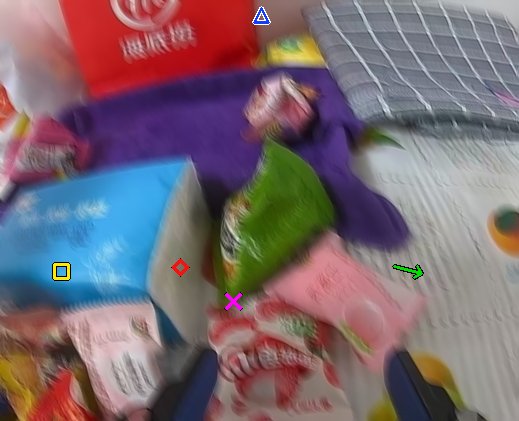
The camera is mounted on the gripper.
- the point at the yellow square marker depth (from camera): 13.2 cm.
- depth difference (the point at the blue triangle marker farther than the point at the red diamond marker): 24.0 cm.
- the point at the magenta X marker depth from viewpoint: 16.0 cm.
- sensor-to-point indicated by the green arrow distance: 16.7 cm.
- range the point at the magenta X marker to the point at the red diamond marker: 3.4 cm.
